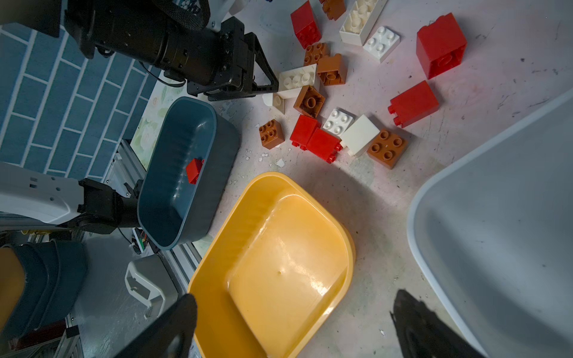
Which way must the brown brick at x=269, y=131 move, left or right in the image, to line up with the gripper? right
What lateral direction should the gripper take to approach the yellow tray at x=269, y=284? left
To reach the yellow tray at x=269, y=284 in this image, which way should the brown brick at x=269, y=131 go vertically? down
